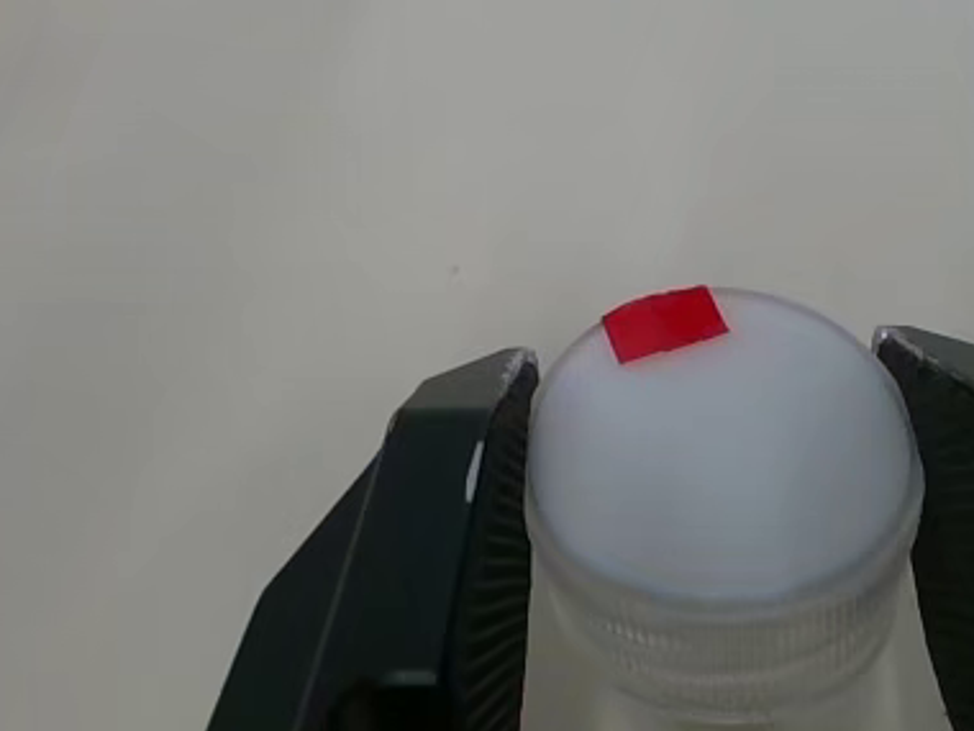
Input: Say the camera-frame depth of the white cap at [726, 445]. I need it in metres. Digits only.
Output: 0.082
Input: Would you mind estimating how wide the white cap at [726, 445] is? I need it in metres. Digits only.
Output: 0.032
